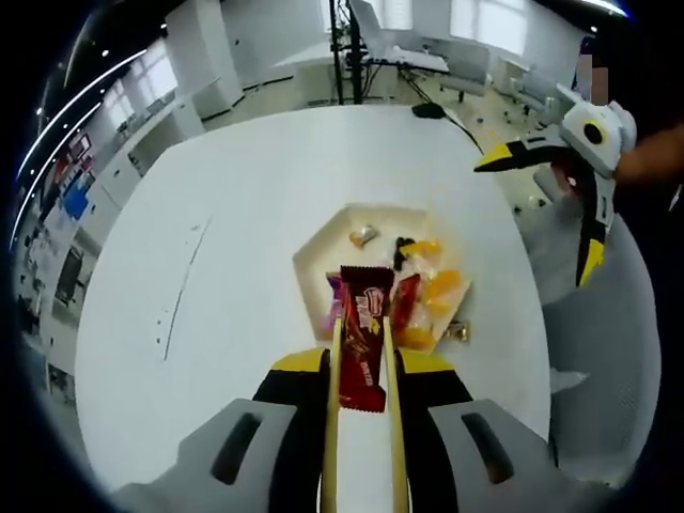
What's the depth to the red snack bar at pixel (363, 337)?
13.7cm.
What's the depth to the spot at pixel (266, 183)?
41.4cm.
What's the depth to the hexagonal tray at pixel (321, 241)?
30.1cm.
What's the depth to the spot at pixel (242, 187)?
41.7cm.
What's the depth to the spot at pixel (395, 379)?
8.3cm.
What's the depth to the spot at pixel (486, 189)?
36.8cm.
